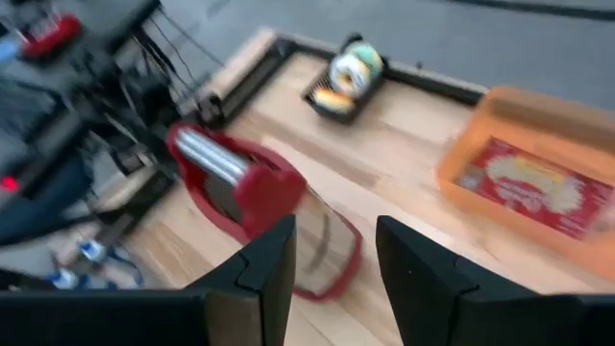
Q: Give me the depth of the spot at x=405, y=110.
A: The picture puts the spot at x=405, y=110 at a depth of 59.2 cm.
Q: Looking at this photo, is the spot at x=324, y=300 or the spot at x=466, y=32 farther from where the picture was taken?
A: Given the spot at x=324, y=300 and the spot at x=466, y=32, the farther one from the lens is the spot at x=466, y=32.
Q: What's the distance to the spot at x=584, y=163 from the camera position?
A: Measured from the camera, the spot at x=584, y=163 is 44.3 cm away.
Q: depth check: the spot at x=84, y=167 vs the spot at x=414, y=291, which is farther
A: For the spot at x=84, y=167 versus the spot at x=414, y=291, the deeper object is the spot at x=84, y=167.
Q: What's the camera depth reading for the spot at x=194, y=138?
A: The range from the camera to the spot at x=194, y=138 is 27.2 cm.
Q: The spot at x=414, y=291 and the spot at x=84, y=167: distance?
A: The vector from the spot at x=414, y=291 to the spot at x=84, y=167 has a length of 173.7 cm.
